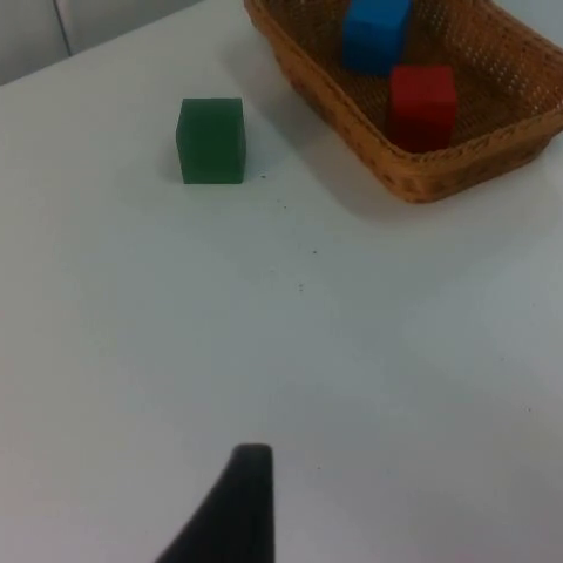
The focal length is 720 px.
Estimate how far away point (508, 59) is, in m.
0.626
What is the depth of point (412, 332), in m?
0.492
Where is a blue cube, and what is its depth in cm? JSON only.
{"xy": [374, 33], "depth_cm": 63.4}
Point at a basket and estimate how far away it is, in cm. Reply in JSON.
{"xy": [474, 151], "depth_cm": 51.5}
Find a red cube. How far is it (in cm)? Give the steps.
Position in the image: (424, 104)
Endpoints: (388, 107), (455, 109)
Span in the image = √((455 − 388)² + (109 − 107)²) = 67 px
Actual span ≈ 5.1 cm
Distance = focal length × actual span / span in the image = 720 × 5.1 / 67 = 54.8 cm
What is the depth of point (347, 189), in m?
0.587
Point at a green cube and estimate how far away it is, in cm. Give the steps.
Position in the image: (212, 140)
Endpoints: (211, 99), (211, 183)
Span in the image = 183 − 99 = 84 px
Actual span ≈ 6.7 cm
Distance = focal length × actual span / span in the image = 720 × 6.7 / 84 = 57.4 cm
